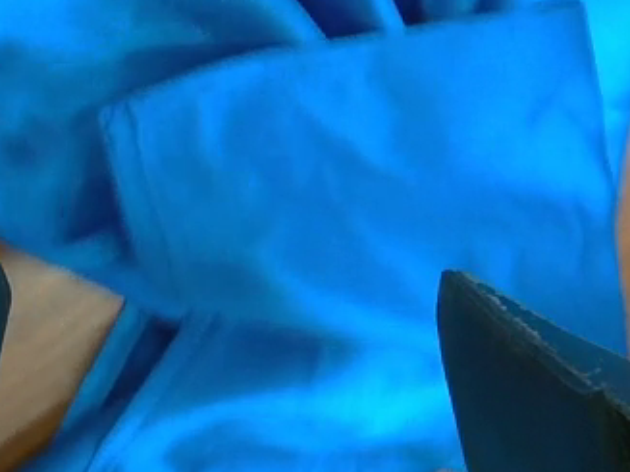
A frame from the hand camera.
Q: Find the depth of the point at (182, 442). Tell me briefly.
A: Roughly 0.234 m.
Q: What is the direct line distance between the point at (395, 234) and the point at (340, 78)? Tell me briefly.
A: Approximately 0.049 m.
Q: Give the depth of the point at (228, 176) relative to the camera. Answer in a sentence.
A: The camera is 0.202 m from the point at (228, 176).
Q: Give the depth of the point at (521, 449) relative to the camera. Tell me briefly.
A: 0.110 m, roughly.
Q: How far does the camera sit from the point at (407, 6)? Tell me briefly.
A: Approximately 0.236 m.
